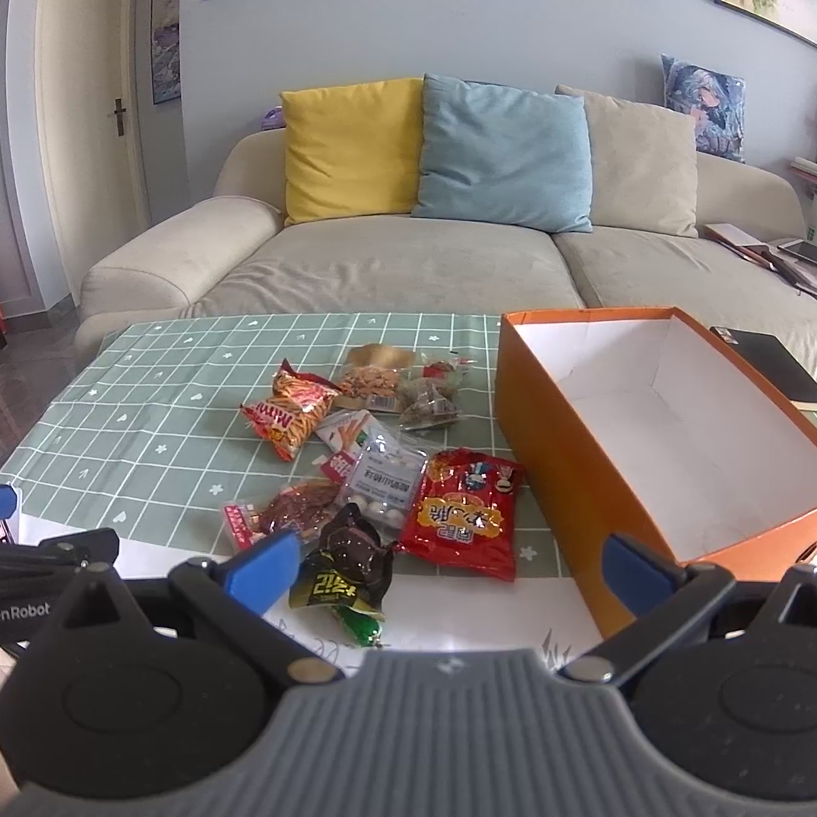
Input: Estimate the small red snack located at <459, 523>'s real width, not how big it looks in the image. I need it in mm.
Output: About 79 mm.
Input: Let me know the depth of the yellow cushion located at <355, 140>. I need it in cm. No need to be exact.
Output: About 106 cm.
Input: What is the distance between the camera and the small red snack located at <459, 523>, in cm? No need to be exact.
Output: About 36 cm.
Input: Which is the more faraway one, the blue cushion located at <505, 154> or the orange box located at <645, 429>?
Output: The blue cushion.
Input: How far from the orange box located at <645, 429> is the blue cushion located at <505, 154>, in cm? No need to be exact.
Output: About 86 cm.
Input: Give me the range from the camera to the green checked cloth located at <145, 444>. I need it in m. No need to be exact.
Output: About 0.45 m.
